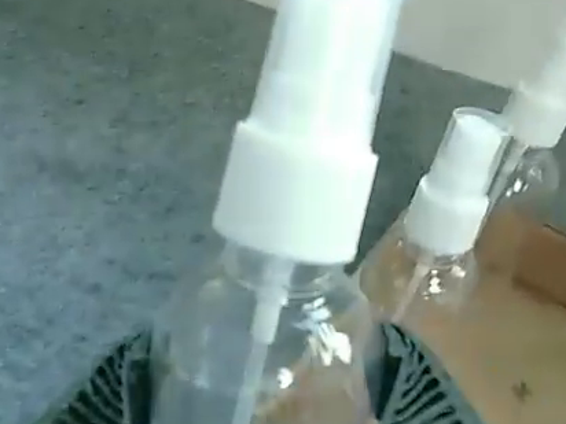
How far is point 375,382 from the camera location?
4.23 inches

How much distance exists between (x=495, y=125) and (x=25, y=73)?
333mm

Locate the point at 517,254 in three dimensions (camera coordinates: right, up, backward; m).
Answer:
(0.115, -0.021, -0.304)

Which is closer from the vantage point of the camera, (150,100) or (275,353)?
(275,353)

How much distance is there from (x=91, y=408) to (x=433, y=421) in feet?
0.170

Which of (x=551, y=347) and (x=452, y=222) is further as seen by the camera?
(x=551, y=347)

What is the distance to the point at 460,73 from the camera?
1.383 feet

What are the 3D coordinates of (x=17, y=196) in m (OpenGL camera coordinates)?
(-0.148, 0.008, -0.346)

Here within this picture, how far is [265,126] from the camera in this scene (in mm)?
91

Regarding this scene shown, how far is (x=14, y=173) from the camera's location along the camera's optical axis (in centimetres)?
35.7

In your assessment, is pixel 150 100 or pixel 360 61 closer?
pixel 360 61

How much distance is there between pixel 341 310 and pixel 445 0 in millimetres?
348

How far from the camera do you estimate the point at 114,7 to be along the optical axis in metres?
0.461

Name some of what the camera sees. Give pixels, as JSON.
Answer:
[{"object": "clear spray bottle", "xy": [267, 376]}]

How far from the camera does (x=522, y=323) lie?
0.981ft

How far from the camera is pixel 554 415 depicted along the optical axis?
0.270m

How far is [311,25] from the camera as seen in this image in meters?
0.087

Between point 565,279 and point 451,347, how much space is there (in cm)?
6.4
